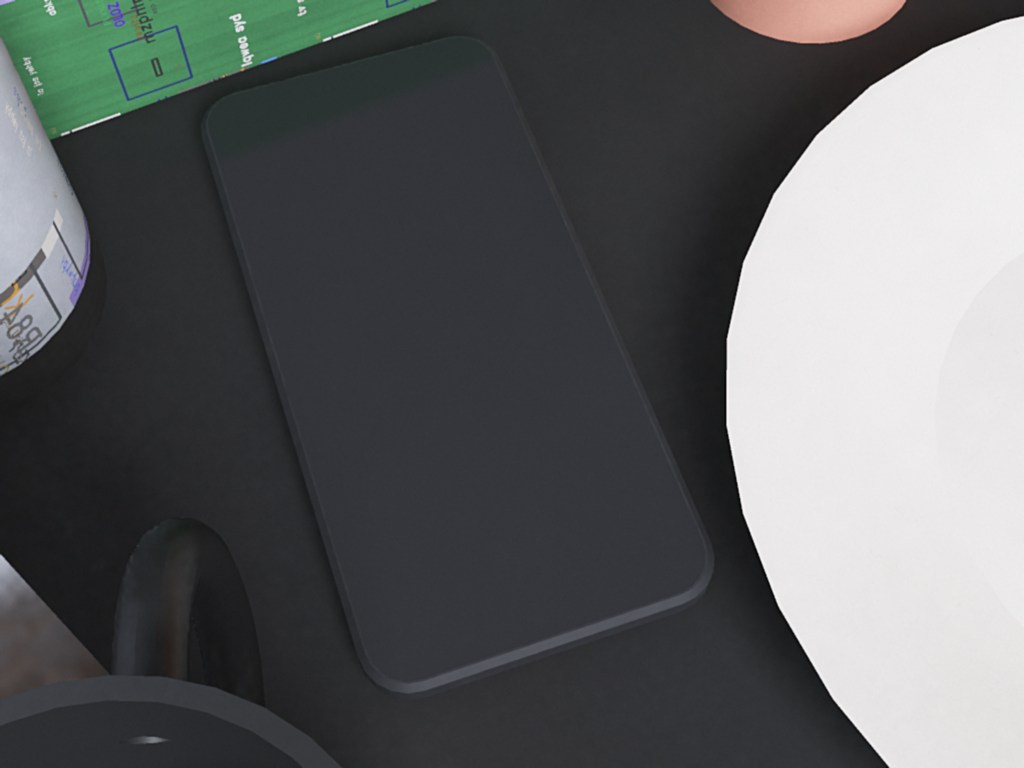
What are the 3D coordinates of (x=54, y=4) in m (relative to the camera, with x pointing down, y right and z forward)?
(-0.084, -0.101, 0.306)

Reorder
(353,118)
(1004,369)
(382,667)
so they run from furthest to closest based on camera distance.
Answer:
1. (353,118)
2. (1004,369)
3. (382,667)

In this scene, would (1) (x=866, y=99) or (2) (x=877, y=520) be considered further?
(1) (x=866, y=99)

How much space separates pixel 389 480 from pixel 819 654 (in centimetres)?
9.4

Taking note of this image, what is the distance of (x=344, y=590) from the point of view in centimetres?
27.9

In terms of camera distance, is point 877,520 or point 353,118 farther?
point 353,118

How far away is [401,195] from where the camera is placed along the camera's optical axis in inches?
12.72

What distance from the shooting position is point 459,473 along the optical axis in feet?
0.954

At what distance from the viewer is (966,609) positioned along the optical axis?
0.279 meters

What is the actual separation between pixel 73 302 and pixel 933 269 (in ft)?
0.627

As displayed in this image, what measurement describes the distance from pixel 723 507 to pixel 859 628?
0.043 meters

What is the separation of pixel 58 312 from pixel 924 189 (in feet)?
0.639

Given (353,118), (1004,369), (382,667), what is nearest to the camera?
(382,667)

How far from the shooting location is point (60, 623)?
0.227m

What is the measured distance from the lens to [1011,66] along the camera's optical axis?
12.89 inches

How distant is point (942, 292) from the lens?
12.36 inches

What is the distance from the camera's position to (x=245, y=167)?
0.327 metres

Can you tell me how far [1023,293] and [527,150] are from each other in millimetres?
119

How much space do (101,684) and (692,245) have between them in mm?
199

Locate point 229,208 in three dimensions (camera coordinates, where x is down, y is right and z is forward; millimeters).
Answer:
(-41, -65, 322)

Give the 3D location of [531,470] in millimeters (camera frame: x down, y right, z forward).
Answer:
(18, 4, 291)

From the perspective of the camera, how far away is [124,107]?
13.44 inches

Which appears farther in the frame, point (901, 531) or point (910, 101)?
point (910, 101)
